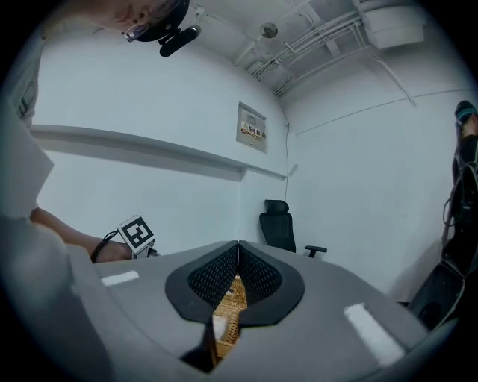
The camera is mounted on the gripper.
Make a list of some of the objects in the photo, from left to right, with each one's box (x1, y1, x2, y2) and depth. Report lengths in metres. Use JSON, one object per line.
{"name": "electrical panel box", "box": [236, 102, 267, 154], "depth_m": 1.196}
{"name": "black office chair", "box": [259, 200, 327, 258], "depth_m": 1.116}

